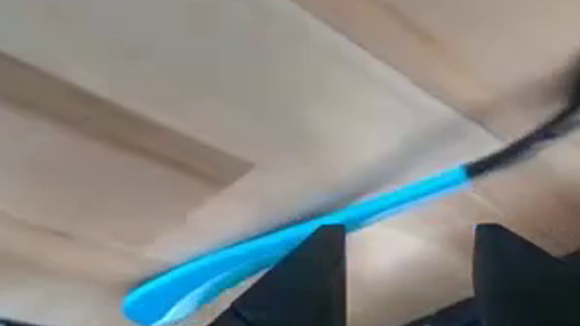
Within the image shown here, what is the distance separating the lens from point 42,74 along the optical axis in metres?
0.094

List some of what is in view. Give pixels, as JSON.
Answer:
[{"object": "blue handle", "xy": [269, 249]}]

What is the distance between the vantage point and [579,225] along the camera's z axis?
137 millimetres

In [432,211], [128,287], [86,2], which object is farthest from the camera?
[128,287]

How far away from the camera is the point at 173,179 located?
115mm

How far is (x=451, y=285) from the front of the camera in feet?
0.520

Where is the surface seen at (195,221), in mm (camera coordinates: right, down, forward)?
(-18, 11, 127)

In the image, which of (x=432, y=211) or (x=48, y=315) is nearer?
(x=432, y=211)

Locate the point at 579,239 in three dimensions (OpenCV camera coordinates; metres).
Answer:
(0.066, 0.018, 0.143)

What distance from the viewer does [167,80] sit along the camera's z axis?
9.4cm

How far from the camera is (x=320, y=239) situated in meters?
0.097

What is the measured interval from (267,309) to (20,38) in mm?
48

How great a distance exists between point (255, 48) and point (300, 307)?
0.035 m

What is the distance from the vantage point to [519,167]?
0.381ft

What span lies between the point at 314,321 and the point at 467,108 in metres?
0.047

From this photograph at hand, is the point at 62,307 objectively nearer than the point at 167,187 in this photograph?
No

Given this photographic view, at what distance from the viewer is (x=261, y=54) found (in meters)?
0.089

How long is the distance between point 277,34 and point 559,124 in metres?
0.050
